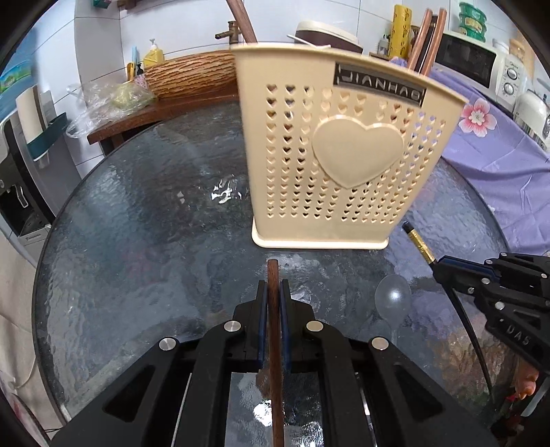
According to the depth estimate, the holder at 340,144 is 106mm from the camera.
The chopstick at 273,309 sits 119mm from the camera.
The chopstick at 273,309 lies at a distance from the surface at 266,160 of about 88mm.
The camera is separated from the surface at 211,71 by 477mm.
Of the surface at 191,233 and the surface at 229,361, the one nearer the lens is the surface at 229,361.
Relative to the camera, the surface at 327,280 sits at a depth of 169mm.
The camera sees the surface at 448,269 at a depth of 120mm.
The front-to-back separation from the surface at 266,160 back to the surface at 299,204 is 30mm.
